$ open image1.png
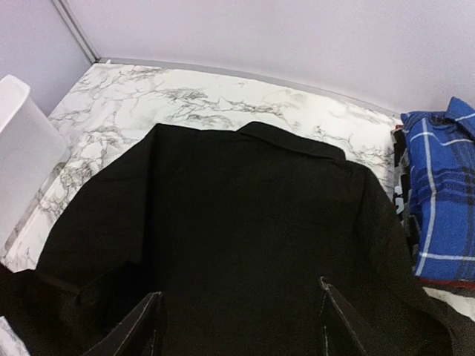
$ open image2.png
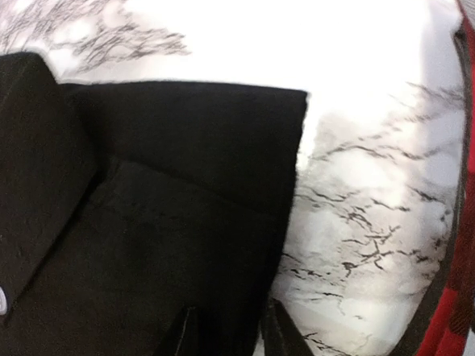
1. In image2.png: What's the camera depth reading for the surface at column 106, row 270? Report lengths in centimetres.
about 9.9 cm
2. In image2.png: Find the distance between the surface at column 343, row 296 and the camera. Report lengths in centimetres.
about 9.2 cm
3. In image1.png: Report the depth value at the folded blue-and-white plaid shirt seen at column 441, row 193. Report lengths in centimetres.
about 15.6 cm
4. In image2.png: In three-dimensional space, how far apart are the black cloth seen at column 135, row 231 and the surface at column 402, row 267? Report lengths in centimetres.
about 10.4 cm
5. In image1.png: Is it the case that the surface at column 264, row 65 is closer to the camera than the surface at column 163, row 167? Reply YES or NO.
NO
